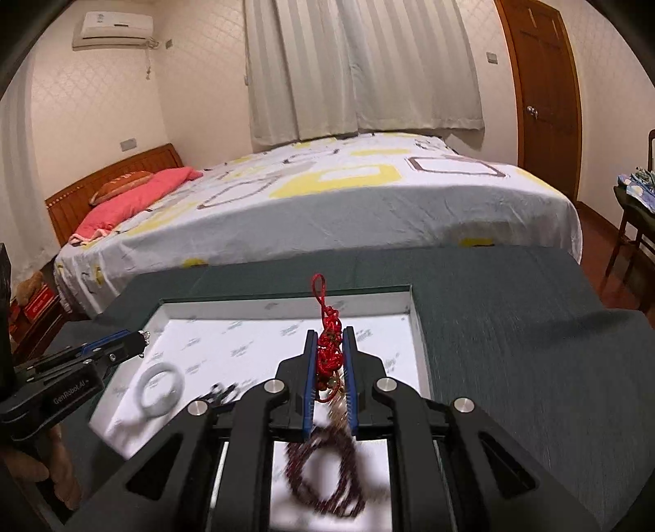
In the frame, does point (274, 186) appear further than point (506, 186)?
Yes

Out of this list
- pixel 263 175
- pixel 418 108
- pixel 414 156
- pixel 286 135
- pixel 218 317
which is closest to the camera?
pixel 218 317

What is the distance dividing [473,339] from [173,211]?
0.844 meters

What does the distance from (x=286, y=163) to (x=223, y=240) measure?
1.847ft

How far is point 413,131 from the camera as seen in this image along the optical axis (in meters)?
1.427

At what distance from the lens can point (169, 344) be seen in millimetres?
264

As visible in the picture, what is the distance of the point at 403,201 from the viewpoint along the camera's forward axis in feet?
1.260

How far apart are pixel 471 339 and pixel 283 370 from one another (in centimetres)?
18.8

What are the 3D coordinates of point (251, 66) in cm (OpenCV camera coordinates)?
(-57.0, -150.7, 126.6)

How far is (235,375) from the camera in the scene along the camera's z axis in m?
0.218

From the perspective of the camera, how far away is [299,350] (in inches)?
9.18

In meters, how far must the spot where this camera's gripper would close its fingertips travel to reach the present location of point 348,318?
0.129

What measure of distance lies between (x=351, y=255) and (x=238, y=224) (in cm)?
23.1

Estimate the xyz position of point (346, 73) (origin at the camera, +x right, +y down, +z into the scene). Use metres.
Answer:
(0.105, -1.336, 1.253)

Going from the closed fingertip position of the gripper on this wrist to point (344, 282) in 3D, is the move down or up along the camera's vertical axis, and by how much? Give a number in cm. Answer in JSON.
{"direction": "up", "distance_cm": 2.6}

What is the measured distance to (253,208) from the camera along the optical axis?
17.62 inches

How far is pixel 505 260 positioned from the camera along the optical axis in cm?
31.6

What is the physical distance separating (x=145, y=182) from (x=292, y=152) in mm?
925

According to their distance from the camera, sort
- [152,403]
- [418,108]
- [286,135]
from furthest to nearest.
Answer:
1. [286,135]
2. [418,108]
3. [152,403]

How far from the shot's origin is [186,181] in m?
1.351

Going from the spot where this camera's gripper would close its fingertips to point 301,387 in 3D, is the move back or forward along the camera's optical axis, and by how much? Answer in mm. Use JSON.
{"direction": "back", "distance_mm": 51}

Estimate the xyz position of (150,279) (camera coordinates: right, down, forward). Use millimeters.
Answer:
(-428, 10, 484)

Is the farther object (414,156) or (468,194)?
(414,156)

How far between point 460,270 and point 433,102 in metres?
1.573

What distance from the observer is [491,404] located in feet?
0.480

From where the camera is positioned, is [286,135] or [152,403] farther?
[286,135]

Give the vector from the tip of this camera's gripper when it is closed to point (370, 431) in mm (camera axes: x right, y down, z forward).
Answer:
(11, 9, -67)
